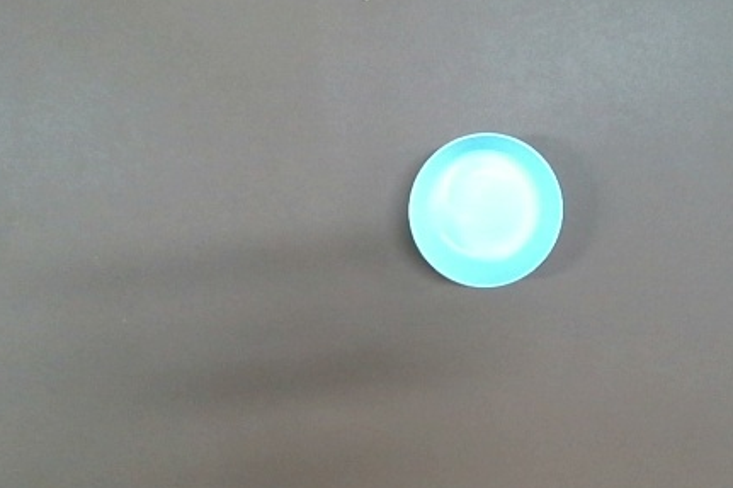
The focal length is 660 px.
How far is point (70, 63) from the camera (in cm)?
54.2
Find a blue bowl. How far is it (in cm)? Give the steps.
Position in the image: (485, 203)
Edges: (409, 209), (562, 209)
Size in pixels = 562 − 409 = 153 px
Real size ≈ 12.5 cm
Distance = focal length × real size / size in pixels = 660 × 12.5 / 153 = 53.9 cm
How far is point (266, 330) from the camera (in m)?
0.598
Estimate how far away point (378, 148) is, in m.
0.547
